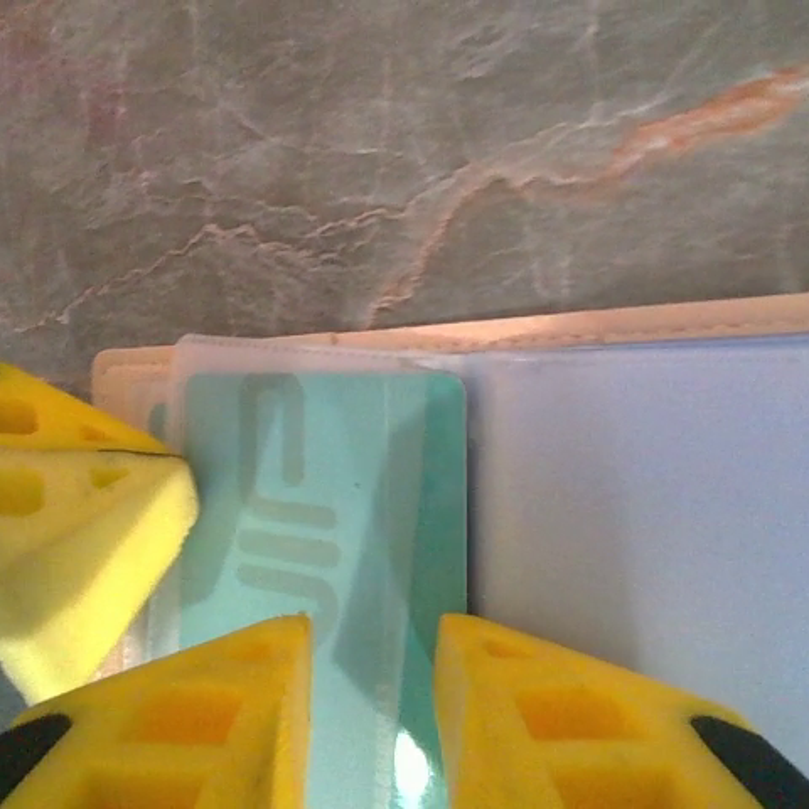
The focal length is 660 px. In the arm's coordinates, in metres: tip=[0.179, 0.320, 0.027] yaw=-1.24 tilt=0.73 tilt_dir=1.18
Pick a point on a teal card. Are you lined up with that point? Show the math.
Teal card: pixel (319, 508)
Spot straight below the gripper: (400, 635)
Gap right in the image ≈ -0.014 m
Gap up in the image ≈ 0.018 m
Image right, in the arm's axes = (cos(yaw), sin(yaw)) = (cos(-1.24), sin(-1.24)) = (0.325, -0.946)
Image up, in the arm's axes = (-sin(yaw), cos(yaw)) = (0.946, 0.325)
Move = gap right · image right + gap up · image up = -0.014 · (0.325, -0.946) + 0.018 · (0.946, 0.325) = (0.012, 0.019) m
New position = tip + move = (0.179, 0.320) + (0.012, 0.019) = (0.191, 0.339) m
Distance to move = √(0.012² + 0.019²) = 0.022 m
Lined up (within 0.02 m)? 0.022 ≥ 0.02, so no
